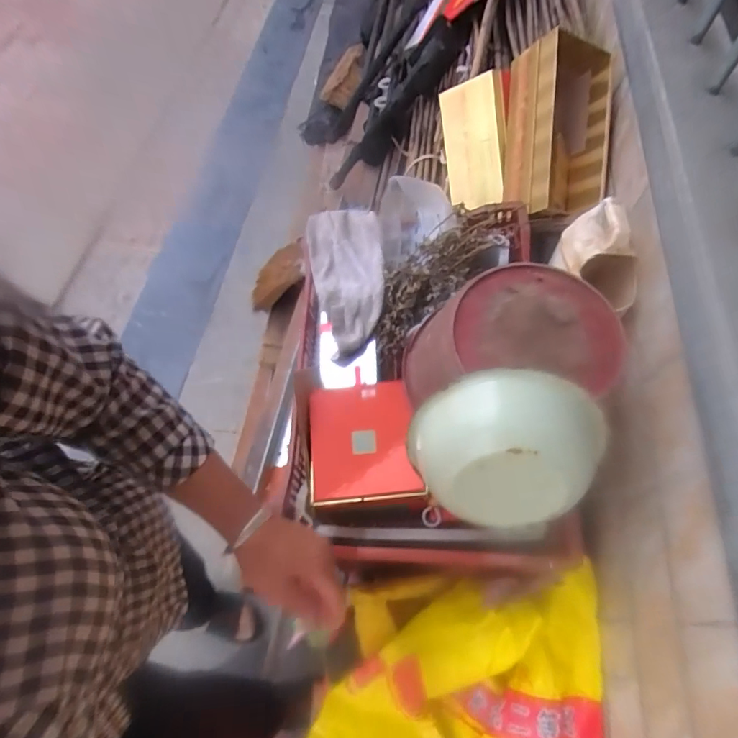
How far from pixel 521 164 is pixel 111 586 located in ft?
2.796

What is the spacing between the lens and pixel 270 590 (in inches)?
16.30

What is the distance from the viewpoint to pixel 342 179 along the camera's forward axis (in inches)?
55.52

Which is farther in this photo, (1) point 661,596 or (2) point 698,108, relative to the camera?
(2) point 698,108

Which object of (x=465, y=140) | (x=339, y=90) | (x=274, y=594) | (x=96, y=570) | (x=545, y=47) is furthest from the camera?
(x=339, y=90)

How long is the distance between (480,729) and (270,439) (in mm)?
673

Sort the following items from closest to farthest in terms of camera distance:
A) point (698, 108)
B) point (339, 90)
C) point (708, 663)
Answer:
1. point (708, 663)
2. point (698, 108)
3. point (339, 90)

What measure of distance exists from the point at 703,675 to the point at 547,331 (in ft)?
1.289

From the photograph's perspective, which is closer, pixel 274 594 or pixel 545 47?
pixel 274 594

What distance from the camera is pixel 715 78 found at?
26.20 inches

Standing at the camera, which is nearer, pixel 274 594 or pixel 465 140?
pixel 274 594

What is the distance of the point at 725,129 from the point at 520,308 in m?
0.393

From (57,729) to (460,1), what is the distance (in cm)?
152.2

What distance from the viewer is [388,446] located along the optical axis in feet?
2.137

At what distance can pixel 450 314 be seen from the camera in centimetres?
57.9

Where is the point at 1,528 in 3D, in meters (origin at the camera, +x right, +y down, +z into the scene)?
(-0.185, 0.081, 0.239)

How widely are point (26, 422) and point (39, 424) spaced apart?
0.016 metres

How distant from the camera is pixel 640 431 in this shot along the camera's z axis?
2.050 feet

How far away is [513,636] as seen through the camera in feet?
1.990

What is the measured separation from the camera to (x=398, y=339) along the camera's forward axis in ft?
2.497

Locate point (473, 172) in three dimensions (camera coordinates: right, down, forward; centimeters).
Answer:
(20.6, -38.3, 91.7)

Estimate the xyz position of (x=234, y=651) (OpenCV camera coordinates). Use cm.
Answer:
(-31.8, 67.3, 110.1)

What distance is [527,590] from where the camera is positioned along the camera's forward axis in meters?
0.661
